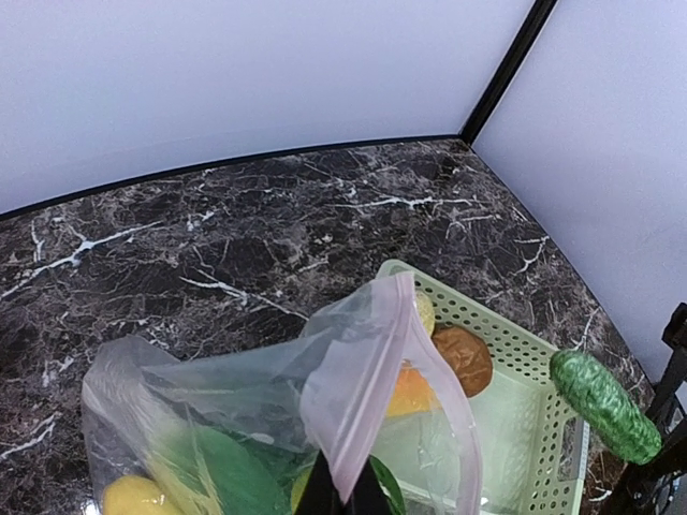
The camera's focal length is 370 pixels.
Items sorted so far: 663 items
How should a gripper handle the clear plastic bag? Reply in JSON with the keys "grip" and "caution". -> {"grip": "pinch a gathered fold of the plastic near the opening", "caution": "move slowly so the thin plastic does not tear or spill what is inside"}
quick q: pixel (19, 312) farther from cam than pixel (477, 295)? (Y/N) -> N
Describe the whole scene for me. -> A dark marbled surface with white veins holds a pale perforated basket and a clear plastic bag, both with produce-like items in them. A bumpy green item is at the right, beside black gripper-like parts. Plain pale walls or panels rise behind the surface and to the right.
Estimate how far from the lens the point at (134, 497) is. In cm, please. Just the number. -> 21.3
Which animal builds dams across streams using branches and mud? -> Beavers build dams across streams using branches and mud.
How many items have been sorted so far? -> So far, 663 items have been sorted.
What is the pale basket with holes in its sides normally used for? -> It is normally used for holding, storing or carrying items such as fruit and vegetables.
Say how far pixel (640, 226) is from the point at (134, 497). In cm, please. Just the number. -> 83.5
